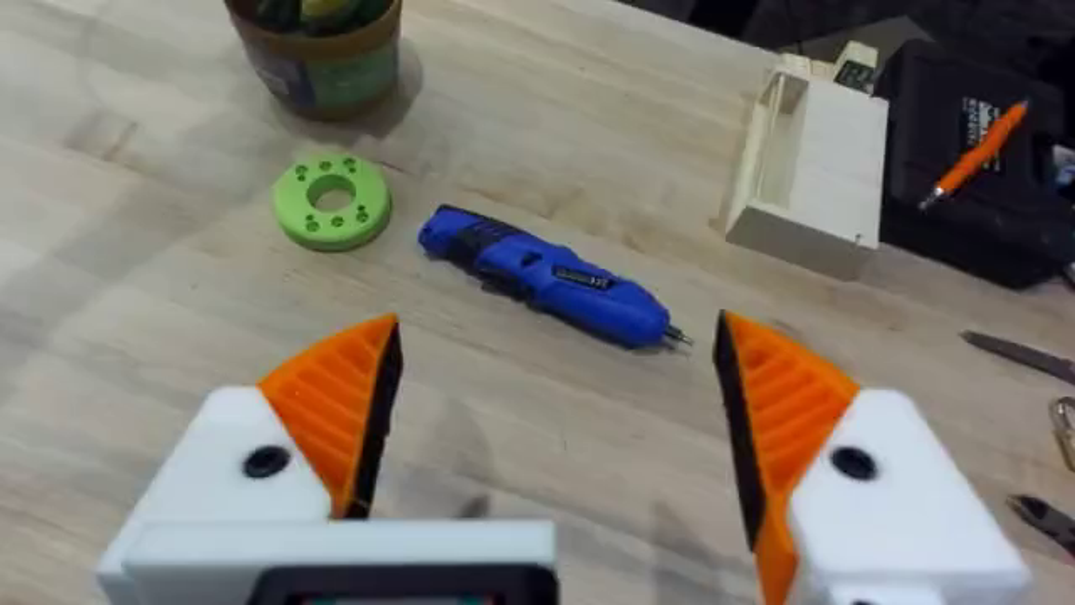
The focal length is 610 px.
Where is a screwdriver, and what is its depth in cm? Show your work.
Pixel: (546, 278)
Edges: (427, 222), (687, 340)
Apparent size = √((687 − 427)² + (340 − 222)²) = 286 px
Actual size ≈ 22.5 cm
Depth = focal length × actual size ÷ apparent size = 610 × 22.5 ÷ 286 = 48.0 cm
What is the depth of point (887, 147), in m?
0.56
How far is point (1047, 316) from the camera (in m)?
0.55
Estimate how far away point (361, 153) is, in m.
0.54
